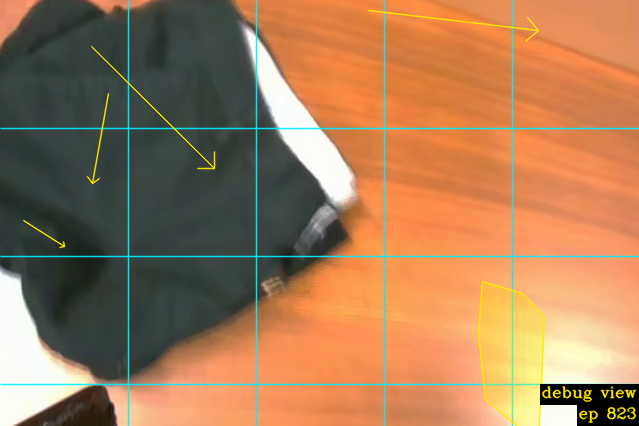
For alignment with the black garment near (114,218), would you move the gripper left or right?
Left
